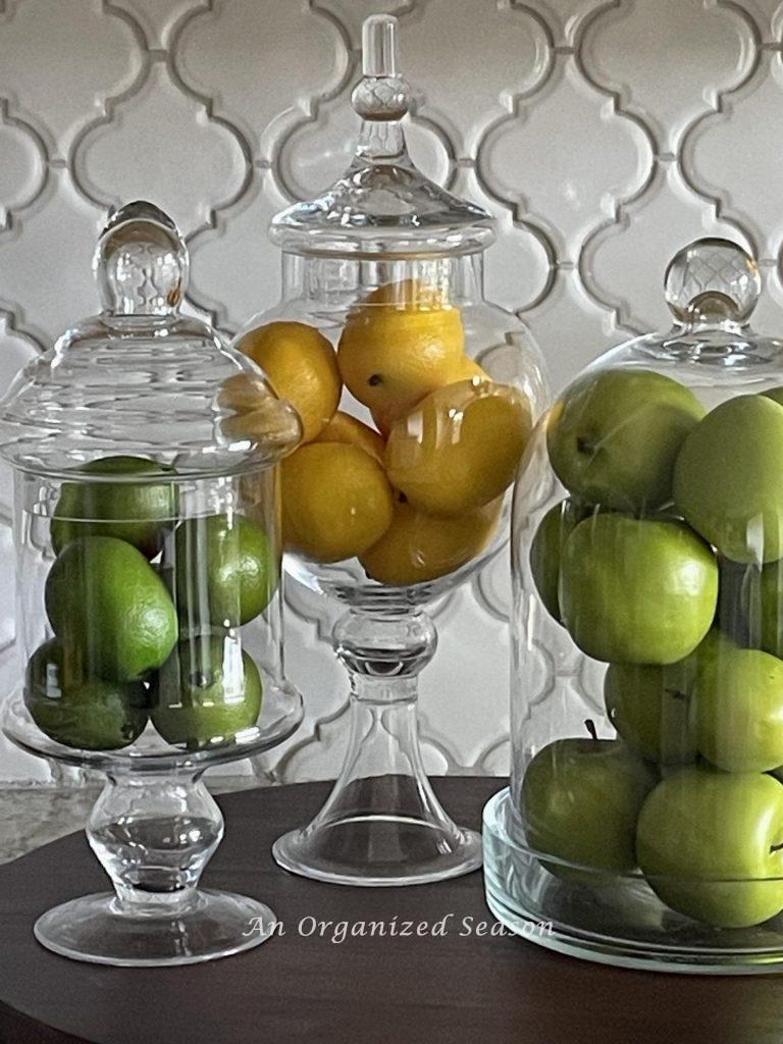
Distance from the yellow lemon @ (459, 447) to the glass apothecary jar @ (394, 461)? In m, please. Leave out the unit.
0.03
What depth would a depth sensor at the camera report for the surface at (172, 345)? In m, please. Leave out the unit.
1.25
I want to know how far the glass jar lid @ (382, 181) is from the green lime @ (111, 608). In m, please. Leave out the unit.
0.28
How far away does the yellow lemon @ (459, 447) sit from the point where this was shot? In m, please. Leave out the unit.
1.31
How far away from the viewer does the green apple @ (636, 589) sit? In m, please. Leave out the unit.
1.21
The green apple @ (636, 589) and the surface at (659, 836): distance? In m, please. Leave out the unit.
0.11
